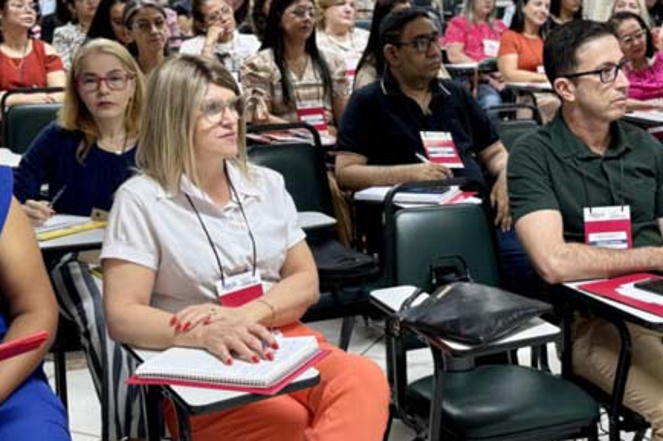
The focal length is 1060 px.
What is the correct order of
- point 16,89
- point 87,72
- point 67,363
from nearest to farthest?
point 87,72, point 67,363, point 16,89

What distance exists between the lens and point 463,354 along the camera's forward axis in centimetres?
221

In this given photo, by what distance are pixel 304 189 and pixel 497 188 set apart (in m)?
0.67

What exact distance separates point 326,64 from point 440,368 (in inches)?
111

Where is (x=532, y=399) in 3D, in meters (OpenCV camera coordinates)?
(0.46, 0.41, 2.42)

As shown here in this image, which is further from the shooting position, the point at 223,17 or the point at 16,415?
the point at 223,17

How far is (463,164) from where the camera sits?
3.83 metres

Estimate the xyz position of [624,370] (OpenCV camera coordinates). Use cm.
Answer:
(68, 35, 243)

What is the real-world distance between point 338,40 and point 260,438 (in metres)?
3.79

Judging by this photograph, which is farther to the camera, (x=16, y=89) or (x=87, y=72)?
(x=16, y=89)

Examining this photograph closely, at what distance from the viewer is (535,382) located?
8.28ft

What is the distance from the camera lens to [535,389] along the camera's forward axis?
247 centimetres

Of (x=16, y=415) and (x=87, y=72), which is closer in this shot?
(x=16, y=415)

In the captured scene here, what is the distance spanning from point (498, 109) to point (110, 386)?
120 inches

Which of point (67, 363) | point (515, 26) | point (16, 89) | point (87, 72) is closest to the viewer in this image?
point (87, 72)

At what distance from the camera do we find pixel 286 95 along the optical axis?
481cm

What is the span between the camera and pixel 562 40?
9.18 ft

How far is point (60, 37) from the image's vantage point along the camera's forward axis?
683 cm

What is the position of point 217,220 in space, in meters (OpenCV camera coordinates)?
(-0.26, 0.00, 2.49)

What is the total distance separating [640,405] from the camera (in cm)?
242

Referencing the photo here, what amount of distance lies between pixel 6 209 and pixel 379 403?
2.83 ft

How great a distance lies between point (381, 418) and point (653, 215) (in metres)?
1.07

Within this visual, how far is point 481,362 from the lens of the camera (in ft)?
9.47
